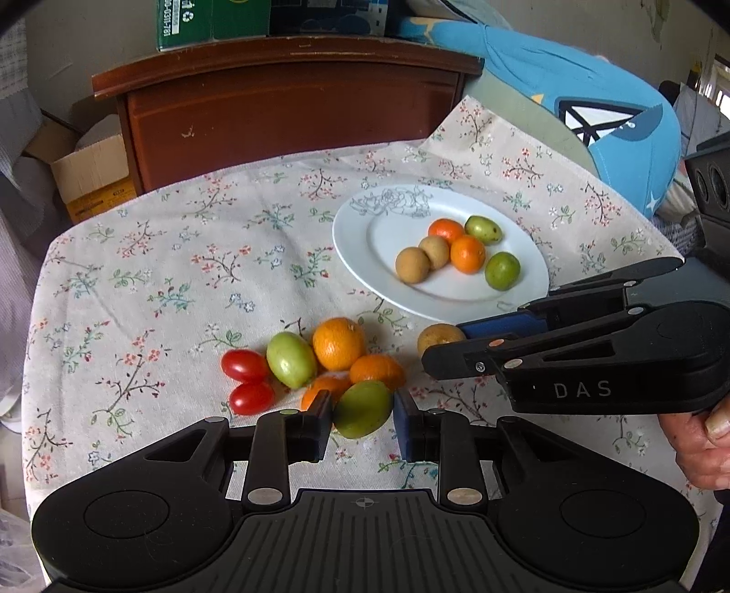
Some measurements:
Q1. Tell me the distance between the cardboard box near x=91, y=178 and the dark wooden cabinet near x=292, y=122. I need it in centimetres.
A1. 30.8 cm

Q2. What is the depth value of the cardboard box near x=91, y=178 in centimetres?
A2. 34.0 cm

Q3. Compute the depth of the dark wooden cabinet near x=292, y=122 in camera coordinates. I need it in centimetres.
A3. 35.1 cm

